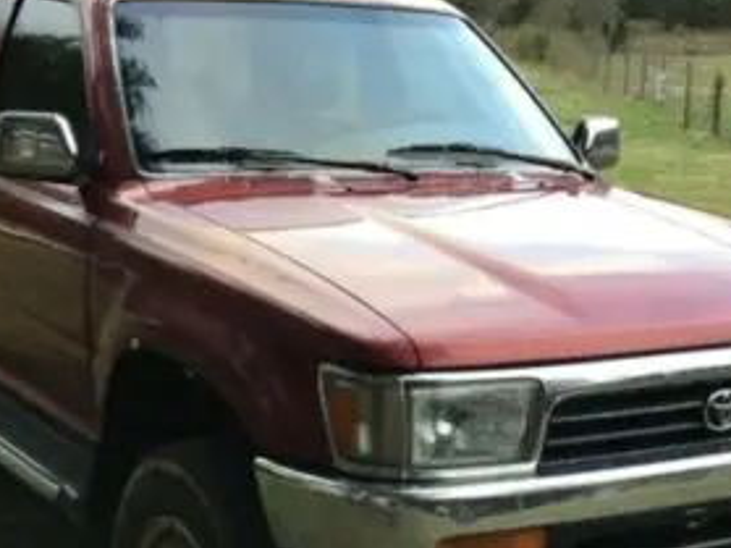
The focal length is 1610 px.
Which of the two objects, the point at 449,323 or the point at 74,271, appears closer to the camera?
the point at 449,323

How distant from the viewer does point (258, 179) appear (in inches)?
169

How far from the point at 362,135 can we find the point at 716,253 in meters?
1.17

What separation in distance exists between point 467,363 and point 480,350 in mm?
46

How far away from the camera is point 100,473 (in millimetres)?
4195

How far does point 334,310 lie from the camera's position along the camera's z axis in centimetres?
331

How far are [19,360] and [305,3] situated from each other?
54.4 inches

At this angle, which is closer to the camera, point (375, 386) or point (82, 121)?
point (375, 386)

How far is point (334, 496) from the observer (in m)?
3.19

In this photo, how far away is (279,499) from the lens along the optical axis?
3.31 metres

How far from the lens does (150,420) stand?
159 inches

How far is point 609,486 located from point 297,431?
25.5 inches

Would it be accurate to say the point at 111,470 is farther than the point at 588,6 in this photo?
No

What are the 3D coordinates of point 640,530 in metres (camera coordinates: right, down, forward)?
(0.58, 0.54, 3.38)

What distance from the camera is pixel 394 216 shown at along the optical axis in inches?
158

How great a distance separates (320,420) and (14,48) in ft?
7.61

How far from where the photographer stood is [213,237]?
12.5ft

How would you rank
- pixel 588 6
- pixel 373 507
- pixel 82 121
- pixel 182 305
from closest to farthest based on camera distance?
pixel 373 507
pixel 182 305
pixel 82 121
pixel 588 6

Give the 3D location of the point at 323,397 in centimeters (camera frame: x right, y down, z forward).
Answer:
(-8, 25, 325)

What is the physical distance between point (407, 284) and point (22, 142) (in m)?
1.29

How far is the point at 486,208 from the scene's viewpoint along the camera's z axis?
422 cm

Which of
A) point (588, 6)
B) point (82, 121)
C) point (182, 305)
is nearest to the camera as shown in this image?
point (182, 305)

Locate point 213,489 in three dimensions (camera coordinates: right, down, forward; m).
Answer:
(-0.34, 0.48, 3.55)
